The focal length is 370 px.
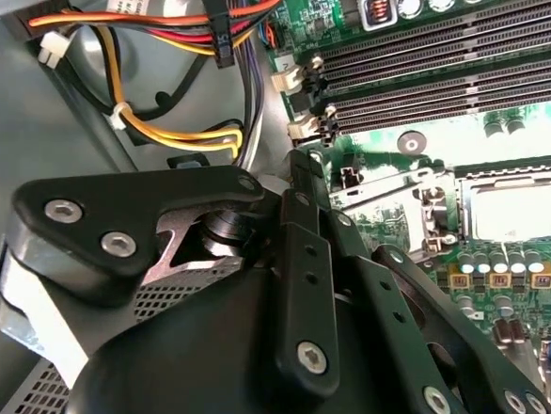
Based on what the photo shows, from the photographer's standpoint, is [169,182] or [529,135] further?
[529,135]

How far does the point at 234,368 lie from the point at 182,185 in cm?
5.1

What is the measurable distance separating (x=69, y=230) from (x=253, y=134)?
0.338ft

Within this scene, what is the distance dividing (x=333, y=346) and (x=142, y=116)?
0.547 ft

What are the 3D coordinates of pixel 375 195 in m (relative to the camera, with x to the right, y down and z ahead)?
(0.046, -0.005, 0.170)

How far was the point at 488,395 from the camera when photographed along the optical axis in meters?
0.081

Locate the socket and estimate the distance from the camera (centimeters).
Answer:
(462, 183), 15.8 centimeters

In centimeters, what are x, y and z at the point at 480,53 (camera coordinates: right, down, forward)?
(6.9, -5.1, 12.2)

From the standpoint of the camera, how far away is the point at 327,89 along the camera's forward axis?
146mm

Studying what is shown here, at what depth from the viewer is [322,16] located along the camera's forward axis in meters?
0.133

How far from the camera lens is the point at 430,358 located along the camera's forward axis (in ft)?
0.254

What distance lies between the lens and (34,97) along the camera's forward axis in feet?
0.548

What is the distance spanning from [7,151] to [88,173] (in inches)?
1.61

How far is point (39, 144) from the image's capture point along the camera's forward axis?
0.548ft

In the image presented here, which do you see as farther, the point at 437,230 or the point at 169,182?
the point at 437,230

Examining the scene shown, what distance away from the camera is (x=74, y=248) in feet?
0.217

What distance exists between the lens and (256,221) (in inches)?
4.54

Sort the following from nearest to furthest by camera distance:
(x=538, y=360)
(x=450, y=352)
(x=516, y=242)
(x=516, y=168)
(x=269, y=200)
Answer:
1. (x=450, y=352)
2. (x=269, y=200)
3. (x=516, y=168)
4. (x=516, y=242)
5. (x=538, y=360)
